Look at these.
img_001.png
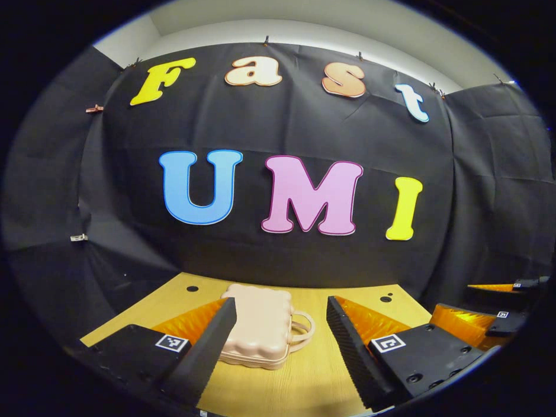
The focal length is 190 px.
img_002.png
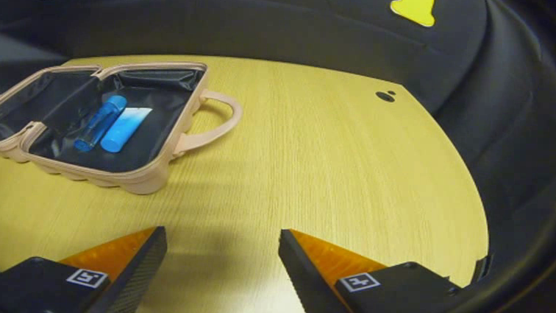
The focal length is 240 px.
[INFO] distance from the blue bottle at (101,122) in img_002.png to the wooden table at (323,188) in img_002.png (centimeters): 36
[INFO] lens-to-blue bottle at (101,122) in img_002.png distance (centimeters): 29
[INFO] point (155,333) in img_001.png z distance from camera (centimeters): 6
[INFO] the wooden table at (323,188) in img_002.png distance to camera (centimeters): 31
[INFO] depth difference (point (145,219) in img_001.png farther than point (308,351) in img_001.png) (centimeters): 32
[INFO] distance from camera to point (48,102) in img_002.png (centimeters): 24
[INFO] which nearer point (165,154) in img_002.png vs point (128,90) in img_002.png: point (165,154) in img_002.png
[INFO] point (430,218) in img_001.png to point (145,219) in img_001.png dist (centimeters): 131
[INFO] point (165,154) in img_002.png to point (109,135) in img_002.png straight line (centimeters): 13
